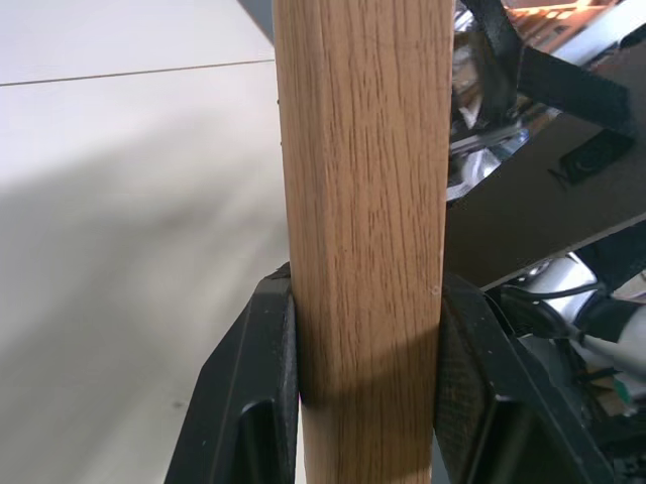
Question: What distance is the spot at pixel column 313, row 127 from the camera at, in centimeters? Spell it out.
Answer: seven centimetres

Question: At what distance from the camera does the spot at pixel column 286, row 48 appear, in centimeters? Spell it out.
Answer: seven centimetres

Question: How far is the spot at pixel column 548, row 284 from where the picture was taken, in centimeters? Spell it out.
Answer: thirty-six centimetres

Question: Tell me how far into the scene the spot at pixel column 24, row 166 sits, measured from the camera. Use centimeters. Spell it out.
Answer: twenty-three centimetres

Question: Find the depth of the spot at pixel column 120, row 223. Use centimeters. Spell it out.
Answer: twenty-six centimetres

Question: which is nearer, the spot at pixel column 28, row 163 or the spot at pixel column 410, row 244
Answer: the spot at pixel column 410, row 244

